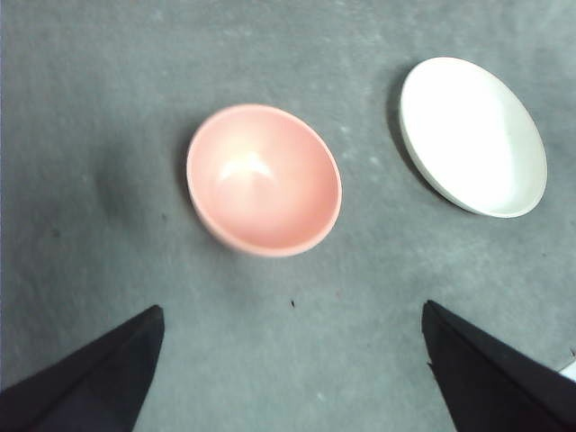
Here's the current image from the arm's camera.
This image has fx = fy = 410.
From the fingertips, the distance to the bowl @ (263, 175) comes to 24 centimetres.
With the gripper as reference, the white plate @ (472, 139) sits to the right.
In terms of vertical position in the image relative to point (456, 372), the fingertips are further up.
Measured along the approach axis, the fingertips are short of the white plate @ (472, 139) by 38 centimetres.
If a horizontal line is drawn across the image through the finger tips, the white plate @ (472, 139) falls above it.
